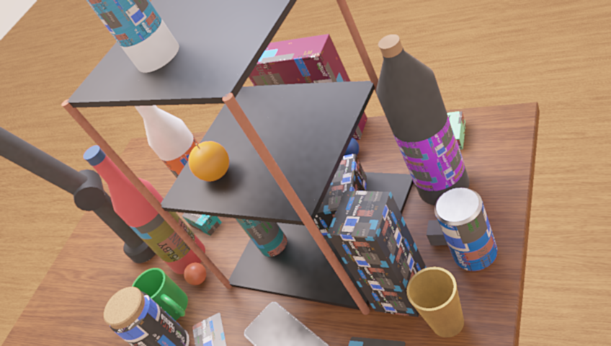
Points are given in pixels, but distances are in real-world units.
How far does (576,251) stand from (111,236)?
4.572 ft

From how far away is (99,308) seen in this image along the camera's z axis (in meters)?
1.178

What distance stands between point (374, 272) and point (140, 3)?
0.456 m

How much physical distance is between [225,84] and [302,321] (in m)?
0.461

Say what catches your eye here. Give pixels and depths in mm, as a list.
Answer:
- box (377,249): 779 mm
- bottle (419,122): 881 mm
- mug (166,293): 1045 mm
- ball (194,274): 1087 mm

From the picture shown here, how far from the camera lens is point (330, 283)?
983mm

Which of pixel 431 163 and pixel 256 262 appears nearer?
pixel 431 163

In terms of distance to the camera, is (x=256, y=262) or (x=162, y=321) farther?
(x=256, y=262)

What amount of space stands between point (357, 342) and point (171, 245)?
39.0 cm

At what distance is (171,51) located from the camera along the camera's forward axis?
0.746m

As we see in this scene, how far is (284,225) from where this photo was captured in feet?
3.648

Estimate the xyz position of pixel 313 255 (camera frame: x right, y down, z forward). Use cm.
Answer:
(1.4, 14.1, 103.7)

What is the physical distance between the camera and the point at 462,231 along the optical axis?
2.738 ft

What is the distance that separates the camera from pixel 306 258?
1.039 meters

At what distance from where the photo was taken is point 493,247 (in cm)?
88.8

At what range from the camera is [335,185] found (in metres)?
1.038

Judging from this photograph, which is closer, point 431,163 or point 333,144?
point 333,144

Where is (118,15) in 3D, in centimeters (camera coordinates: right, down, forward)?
(-21.3, -18.0, 69.4)
